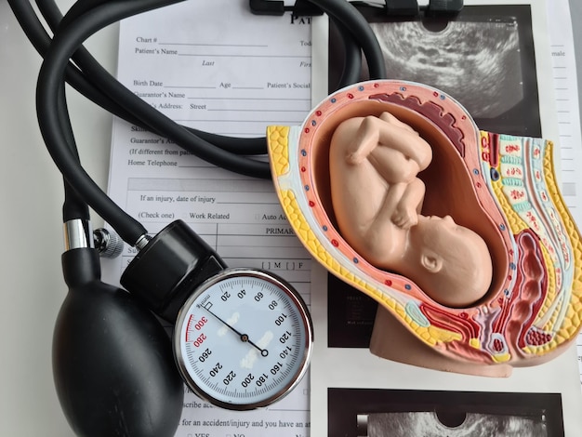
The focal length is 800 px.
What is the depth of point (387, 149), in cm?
30.2
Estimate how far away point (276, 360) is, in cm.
30.4
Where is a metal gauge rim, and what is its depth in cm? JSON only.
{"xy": [296, 307], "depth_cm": 31.1}
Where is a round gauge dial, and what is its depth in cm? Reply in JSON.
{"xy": [243, 339], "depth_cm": 30.4}
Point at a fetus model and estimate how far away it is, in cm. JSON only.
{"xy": [396, 212], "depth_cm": 29.8}
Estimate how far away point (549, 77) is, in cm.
37.3
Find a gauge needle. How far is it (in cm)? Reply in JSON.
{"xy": [240, 335], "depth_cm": 30.5}
